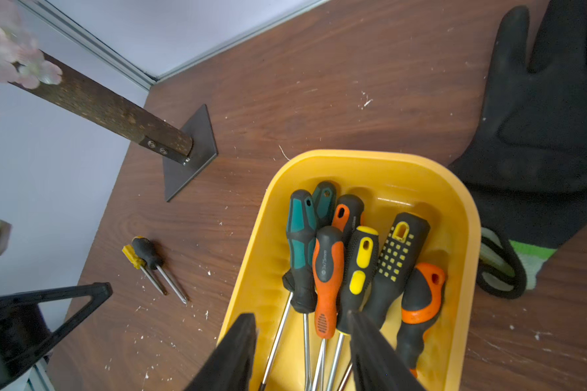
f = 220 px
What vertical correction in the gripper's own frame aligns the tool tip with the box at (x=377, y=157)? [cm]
The up/down offset of the box at (x=377, y=157) from the tool axis, in the tool frame, is 4.0 centimetres up.
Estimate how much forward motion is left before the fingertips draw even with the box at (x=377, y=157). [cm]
It's 10.2 centimetres.
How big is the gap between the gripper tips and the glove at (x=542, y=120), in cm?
Roughly 22.2 centimetres.
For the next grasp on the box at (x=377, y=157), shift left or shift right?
Confirmed: right.
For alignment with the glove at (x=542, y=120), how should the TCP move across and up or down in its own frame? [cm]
It's 18.0 centimetres right and 6.4 centimetres up in the gripper's frame.
